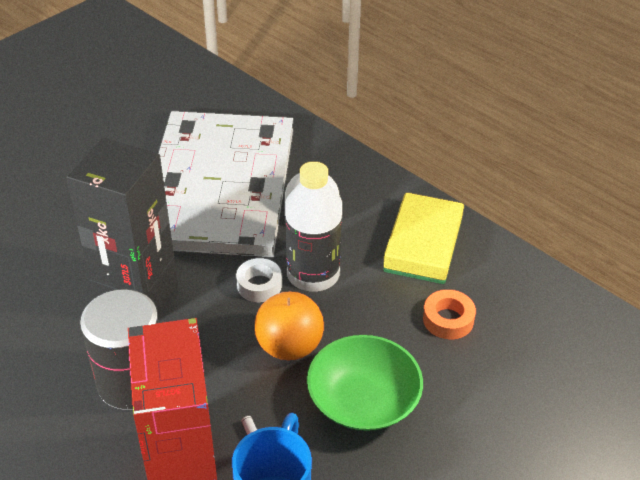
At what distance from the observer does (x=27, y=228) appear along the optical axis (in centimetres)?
119.2

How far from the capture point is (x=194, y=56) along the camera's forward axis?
4.768 feet

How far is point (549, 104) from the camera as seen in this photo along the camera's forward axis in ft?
8.89

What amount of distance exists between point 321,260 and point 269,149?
0.24m

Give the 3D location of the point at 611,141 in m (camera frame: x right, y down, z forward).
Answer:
(0.777, -0.263, 2.599)

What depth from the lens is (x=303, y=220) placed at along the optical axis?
1047mm

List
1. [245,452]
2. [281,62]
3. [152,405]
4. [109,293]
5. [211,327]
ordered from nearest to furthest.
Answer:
[152,405] → [245,452] → [109,293] → [211,327] → [281,62]

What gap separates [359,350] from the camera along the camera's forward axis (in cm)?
104.0

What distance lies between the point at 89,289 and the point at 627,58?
7.174 feet

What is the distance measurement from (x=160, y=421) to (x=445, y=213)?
19.52 inches

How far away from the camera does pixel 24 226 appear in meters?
1.20

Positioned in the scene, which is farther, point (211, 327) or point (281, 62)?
point (281, 62)

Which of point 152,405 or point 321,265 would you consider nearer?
point 152,405

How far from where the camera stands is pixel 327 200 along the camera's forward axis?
3.430 feet

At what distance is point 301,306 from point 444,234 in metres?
0.23

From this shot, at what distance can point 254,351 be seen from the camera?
3.481 ft

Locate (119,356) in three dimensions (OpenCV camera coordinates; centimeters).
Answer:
(-19.3, 11.2, 93.9)
